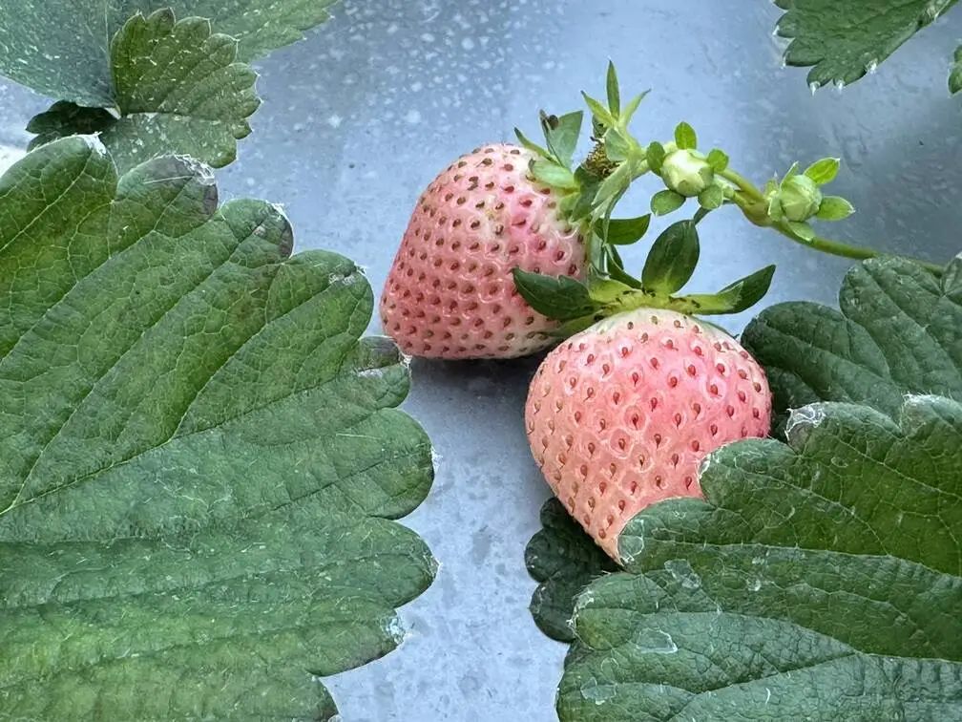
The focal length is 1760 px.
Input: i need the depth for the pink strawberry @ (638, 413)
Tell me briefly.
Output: Roughly 25.0 cm from the viewpoint.
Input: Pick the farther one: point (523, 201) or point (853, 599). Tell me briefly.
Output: Point (523, 201) is further.
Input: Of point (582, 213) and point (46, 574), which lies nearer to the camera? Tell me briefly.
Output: That would be point (46, 574).
